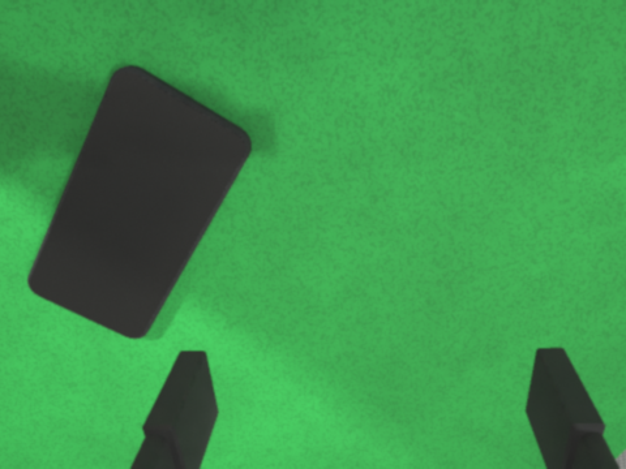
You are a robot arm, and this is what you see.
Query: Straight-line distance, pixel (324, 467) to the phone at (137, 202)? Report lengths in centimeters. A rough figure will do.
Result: 21 cm
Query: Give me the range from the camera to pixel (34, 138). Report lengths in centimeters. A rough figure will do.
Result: 25 cm
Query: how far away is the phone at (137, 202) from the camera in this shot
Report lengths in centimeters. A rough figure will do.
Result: 25 cm
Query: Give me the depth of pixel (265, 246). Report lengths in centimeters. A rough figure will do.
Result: 27 cm
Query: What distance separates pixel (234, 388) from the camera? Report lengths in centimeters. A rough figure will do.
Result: 31 cm
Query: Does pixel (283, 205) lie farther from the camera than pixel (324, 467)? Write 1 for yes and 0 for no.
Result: 0
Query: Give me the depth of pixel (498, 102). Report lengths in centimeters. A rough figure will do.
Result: 22 cm
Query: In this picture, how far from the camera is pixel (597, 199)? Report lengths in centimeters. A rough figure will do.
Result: 24 cm
